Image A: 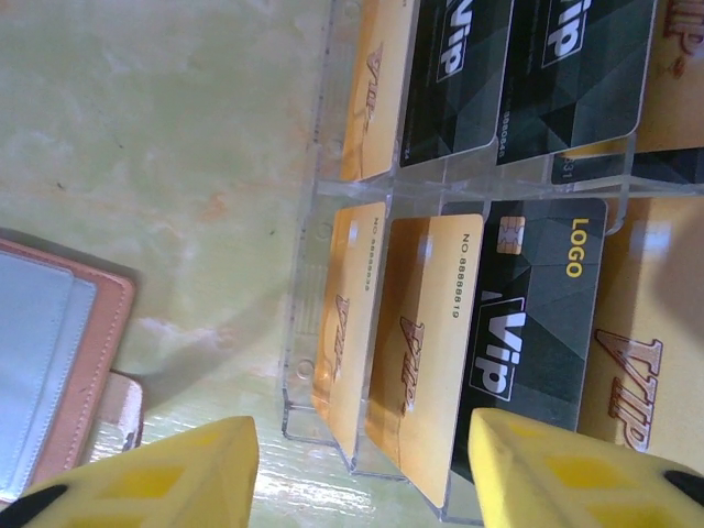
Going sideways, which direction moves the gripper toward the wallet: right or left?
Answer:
Left.
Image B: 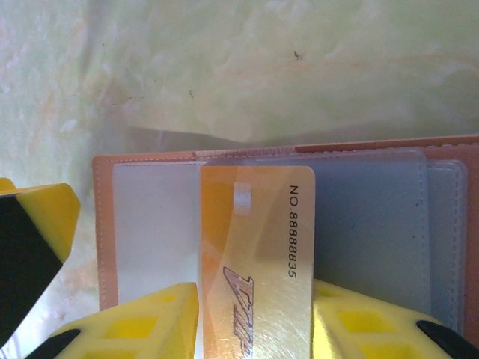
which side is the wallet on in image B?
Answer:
Right.
